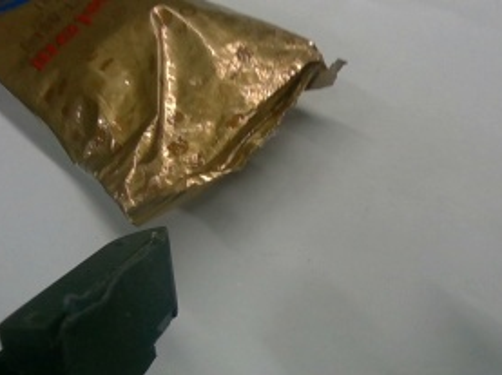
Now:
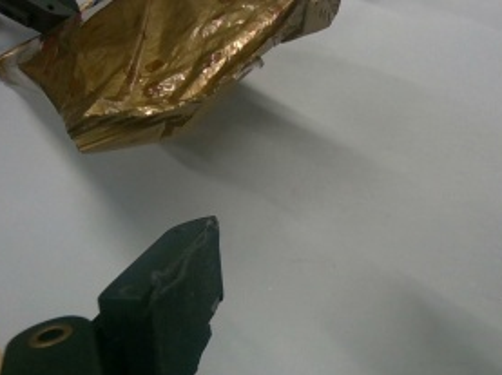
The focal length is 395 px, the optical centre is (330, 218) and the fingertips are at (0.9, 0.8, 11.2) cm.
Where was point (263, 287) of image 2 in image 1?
[227, 285]
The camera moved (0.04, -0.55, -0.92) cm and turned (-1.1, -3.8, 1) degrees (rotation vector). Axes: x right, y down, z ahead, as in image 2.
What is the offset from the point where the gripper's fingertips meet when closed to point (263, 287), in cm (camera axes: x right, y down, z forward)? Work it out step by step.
In image 1: (227, 285)
Lens distortion: small
Without the rotation = (227, 285) rotated by (1.1, 3.8, -1) degrees = (256, 278)
Disparity in y = 278 − 287 = -9 px, too small to triangulate
Estimated depth ≈ 14.2 cm
Right of the camera = (x − centre x) × depth ÷ focal length = (263 − 330) × 14.2 ÷ 395 = -2.4 cm
Down from the camera = (y − centre y) × depth ÷ focal length = (287 − 218) × 14.2 ÷ 395 = 2.5 cm
Offset = (right, down, depth) − fingertips = (-2.4, 2.5, 14.2) − (0.9, 0.8, 11.2) = (-3.3, 1.7, 3.0) cm
Would closing now pinch that exact spot? no
